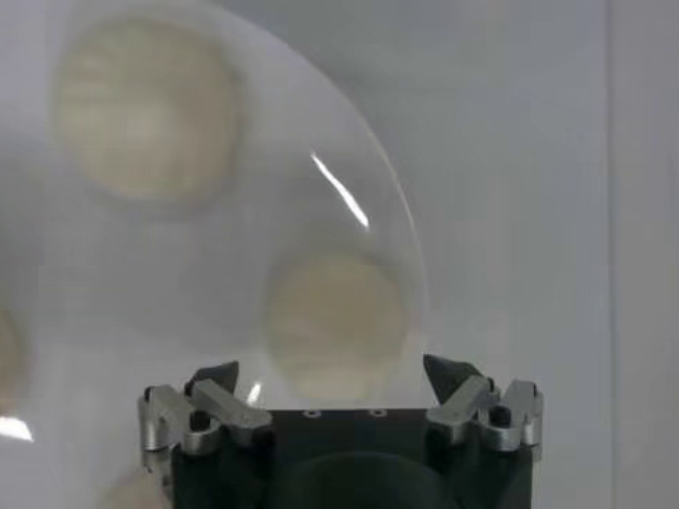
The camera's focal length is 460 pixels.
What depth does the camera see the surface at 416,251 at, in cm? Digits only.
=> 26.7
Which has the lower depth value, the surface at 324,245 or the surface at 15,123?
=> surface at 15,123
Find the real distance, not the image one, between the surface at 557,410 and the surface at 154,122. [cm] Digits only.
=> 34.3
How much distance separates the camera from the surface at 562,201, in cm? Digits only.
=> 34.9
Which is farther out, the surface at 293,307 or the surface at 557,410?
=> surface at 557,410
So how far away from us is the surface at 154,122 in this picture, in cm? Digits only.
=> 21.5
